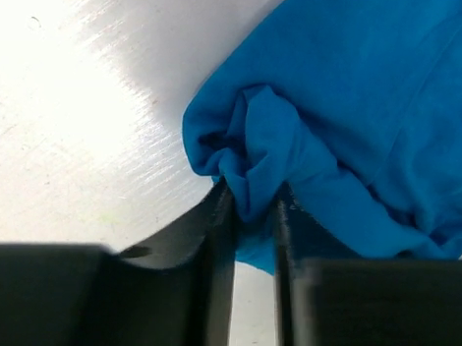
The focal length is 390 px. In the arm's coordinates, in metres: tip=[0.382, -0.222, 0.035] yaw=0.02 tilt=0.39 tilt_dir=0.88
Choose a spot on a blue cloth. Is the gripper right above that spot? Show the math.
Blue cloth: at (413, 89)
Where the gripper would land: (257, 182)
Gap right in the picture: about 0.069 m
Gap up in the picture: about 0.026 m
Picture right, in the arm's axes = (cos(yaw), sin(yaw)) = (cos(0.02), sin(0.02)) = (1.000, 0.020)
Picture up, in the arm's axes = (-sin(yaw), cos(yaw)) = (-0.020, 1.000)
Move = gap right * picture right + gap up * picture up = 0.069 * (1.000, 0.020) + 0.026 * (-0.020, 1.000) = (0.068, 0.027) m
Target = tip + move = (0.382, -0.222) + (0.068, 0.027) = (0.450, -0.195) m
Distance to move = sqrt(0.068^2 + 0.027^2) = 0.073 m
Lined up (within 0.02 m)? 0.073 >= 0.02, so no
